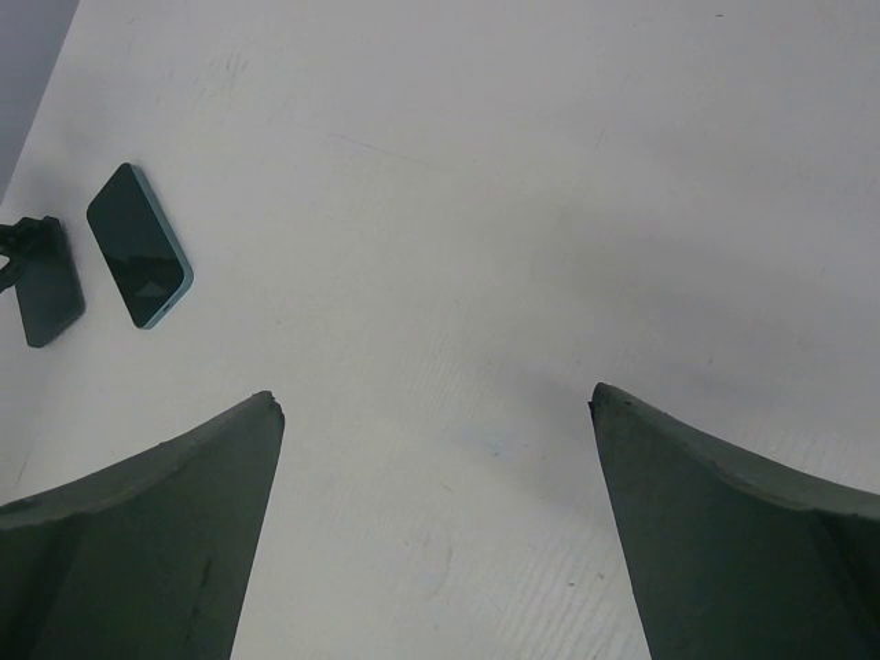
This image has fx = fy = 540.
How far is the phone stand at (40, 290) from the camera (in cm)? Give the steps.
True size ~ 12.1 cm
Endpoints: (20, 220), (55, 338)
Size in the image = sqrt((55 - 20)**2 + (338 - 220)**2) = 123 px
Depth = focal length * true size / size in the image = 540 * 12.1 / 123 = 53.1 cm
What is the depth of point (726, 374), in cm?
26.0
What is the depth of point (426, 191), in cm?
34.6
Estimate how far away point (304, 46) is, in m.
0.411
